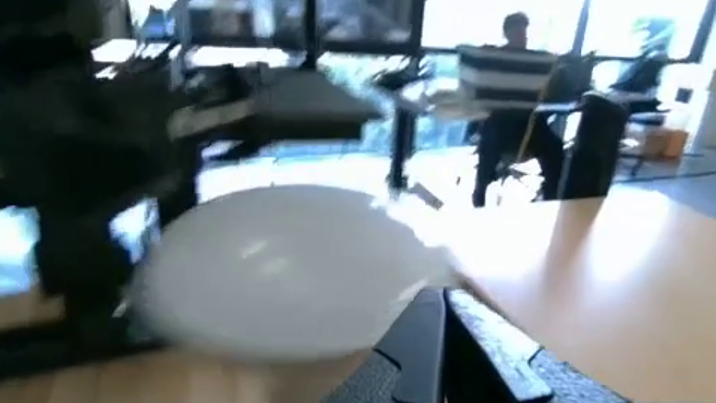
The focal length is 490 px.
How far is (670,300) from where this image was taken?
721 millimetres

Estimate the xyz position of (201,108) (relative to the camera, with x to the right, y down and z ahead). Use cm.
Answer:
(-8.2, -4.9, 26.7)

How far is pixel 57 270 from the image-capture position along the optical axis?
488mm

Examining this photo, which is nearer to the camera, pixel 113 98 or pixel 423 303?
pixel 423 303

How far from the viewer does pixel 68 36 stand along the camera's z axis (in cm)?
23.5

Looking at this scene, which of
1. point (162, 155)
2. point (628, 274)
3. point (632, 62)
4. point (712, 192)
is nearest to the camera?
point (162, 155)

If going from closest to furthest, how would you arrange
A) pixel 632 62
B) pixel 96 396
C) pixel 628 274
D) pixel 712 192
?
pixel 96 396 < pixel 628 274 < pixel 712 192 < pixel 632 62

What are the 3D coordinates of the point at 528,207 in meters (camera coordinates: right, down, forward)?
(0.377, 0.014, 1.051)

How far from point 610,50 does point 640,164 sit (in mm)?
940

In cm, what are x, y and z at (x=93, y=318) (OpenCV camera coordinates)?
(-28.0, 12.5, 53.4)

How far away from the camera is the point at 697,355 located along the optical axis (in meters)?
0.596

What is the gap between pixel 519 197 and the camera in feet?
9.089

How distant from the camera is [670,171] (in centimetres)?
352.8

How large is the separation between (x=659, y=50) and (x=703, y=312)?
3.672 meters

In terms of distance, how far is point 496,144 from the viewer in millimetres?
2367

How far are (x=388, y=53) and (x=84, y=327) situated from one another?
308.1 cm

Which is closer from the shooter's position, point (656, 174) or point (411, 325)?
point (411, 325)

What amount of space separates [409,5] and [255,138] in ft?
10.706

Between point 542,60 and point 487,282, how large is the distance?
5.177 feet

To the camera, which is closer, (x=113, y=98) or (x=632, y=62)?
(x=113, y=98)

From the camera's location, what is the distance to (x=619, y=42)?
3.756 meters

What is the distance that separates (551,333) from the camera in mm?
634

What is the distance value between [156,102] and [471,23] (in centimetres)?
358.4
